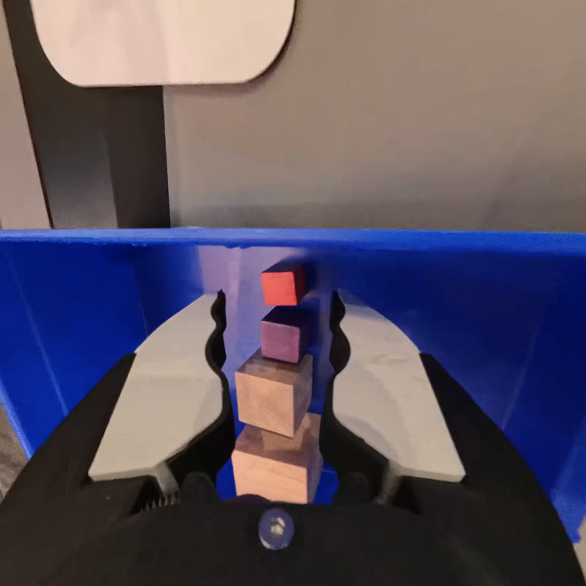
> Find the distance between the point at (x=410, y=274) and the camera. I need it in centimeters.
17.4 cm
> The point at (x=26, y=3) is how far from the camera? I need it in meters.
0.197 m
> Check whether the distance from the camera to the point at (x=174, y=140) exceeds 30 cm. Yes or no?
no
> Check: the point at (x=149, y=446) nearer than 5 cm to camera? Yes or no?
no
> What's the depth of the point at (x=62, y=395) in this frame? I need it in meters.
0.186 m
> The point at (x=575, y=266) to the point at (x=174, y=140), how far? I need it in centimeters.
22.3 cm
